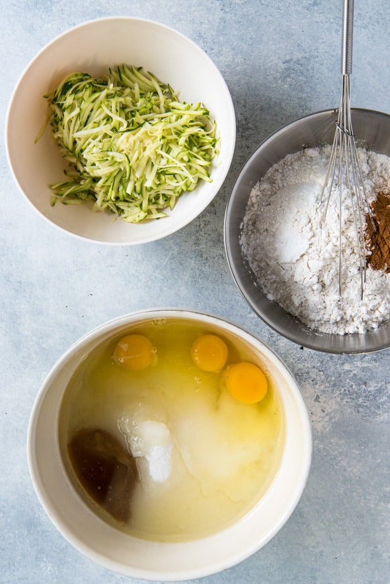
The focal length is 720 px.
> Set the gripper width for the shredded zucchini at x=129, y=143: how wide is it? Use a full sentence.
From the image, the width of the shredded zucchini at x=129, y=143 is estimated at 154 mm.
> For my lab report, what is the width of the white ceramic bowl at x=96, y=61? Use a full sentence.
The estimated width of the white ceramic bowl at x=96, y=61 is 203 mm.
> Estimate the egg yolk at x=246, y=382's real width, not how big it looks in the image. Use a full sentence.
The span of the egg yolk at x=246, y=382 from edge to edge is 43 mm.
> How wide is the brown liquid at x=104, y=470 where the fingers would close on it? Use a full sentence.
The width of the brown liquid at x=104, y=470 is 53 mm.
